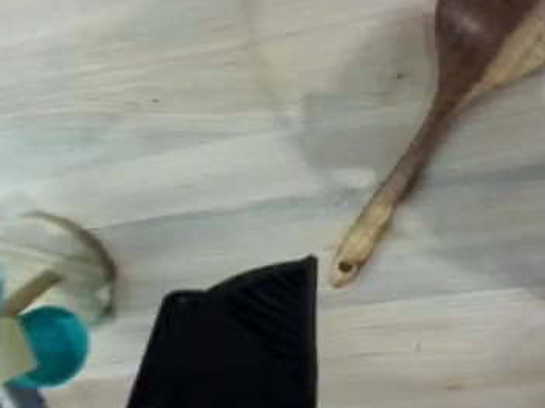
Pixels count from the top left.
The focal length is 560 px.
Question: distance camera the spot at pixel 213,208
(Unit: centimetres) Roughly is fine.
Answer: 41 cm

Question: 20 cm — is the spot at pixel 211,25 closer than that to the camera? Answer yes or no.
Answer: No

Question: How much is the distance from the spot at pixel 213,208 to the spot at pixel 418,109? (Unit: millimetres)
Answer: 159 mm

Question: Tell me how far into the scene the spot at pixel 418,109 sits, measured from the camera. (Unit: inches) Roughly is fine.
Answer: 13 in

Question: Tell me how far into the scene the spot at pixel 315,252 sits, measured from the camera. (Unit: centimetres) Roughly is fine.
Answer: 40 cm

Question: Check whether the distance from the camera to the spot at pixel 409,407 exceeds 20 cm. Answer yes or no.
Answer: Yes

